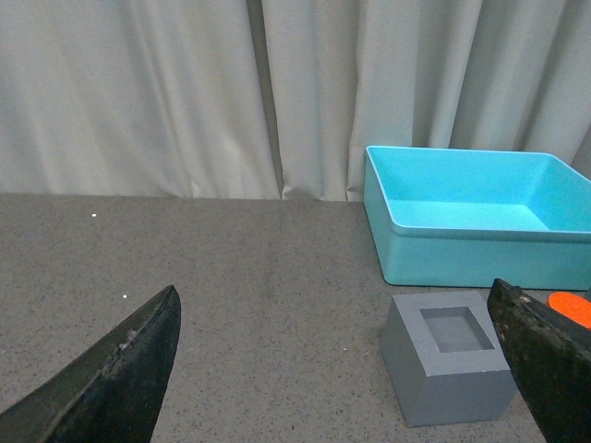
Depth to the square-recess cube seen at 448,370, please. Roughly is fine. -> That's 29 centimetres.
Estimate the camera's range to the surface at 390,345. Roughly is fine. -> About 37 centimetres.
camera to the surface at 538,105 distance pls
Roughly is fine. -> About 62 centimetres from the camera.
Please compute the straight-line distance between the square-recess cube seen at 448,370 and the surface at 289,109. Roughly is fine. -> roughly 41 centimetres
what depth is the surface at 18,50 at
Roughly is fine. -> Close to 53 centimetres.
